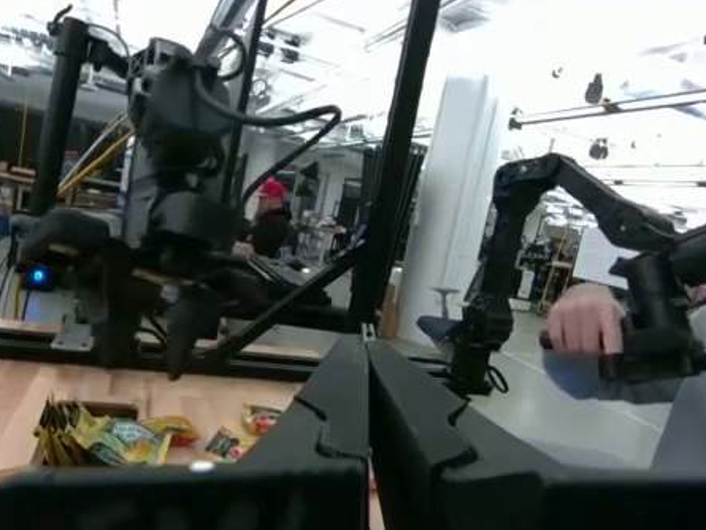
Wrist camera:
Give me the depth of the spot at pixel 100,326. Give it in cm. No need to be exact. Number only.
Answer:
36
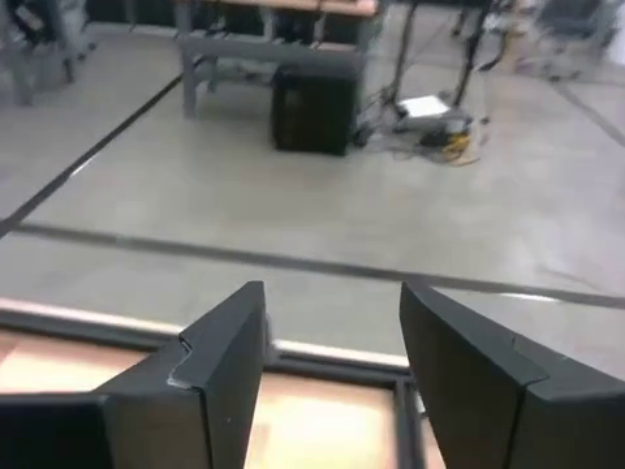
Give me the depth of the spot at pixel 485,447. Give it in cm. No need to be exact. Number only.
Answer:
7
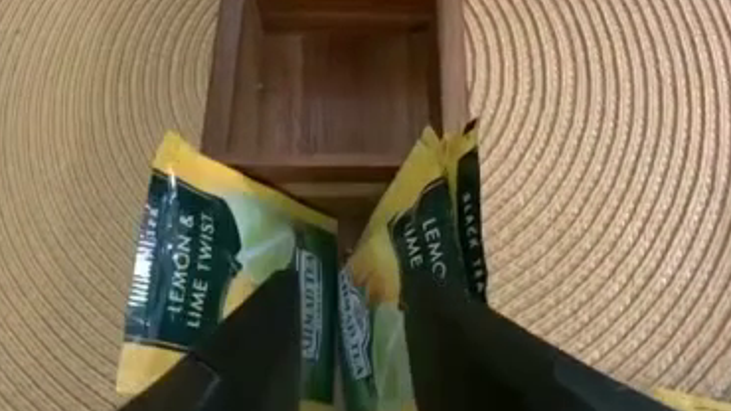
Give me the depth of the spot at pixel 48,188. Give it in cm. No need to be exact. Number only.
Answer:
23
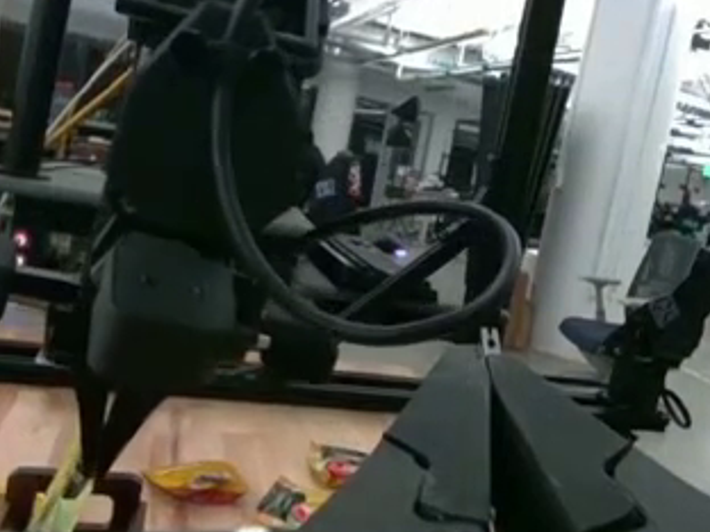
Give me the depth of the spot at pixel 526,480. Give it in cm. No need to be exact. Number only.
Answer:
8
